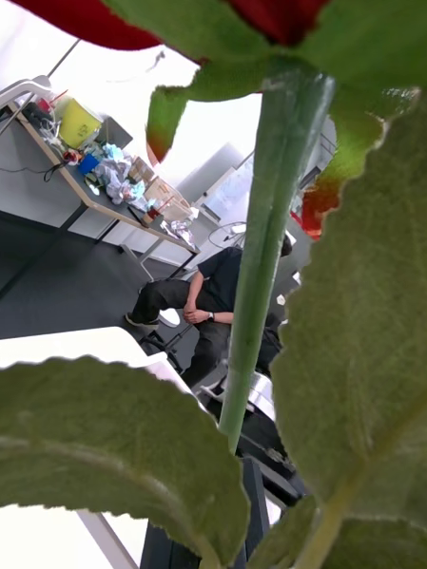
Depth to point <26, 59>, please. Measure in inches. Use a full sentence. In camera coordinates, point <26, 59> has a depth of 68.0 inches.
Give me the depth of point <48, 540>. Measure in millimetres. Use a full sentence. The distance between the lens and point <48, 540> is 434 millimetres.
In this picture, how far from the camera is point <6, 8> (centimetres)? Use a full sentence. The depth of point <6, 8> is 152.7 centimetres.
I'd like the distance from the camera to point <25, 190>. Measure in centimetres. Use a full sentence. Point <25, 190> sits 241.8 centimetres from the camera.
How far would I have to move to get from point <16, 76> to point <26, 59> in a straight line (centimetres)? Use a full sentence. distance from point <16, 76> to point <26, 59> is roughly 9.2 centimetres
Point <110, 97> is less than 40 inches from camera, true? No.
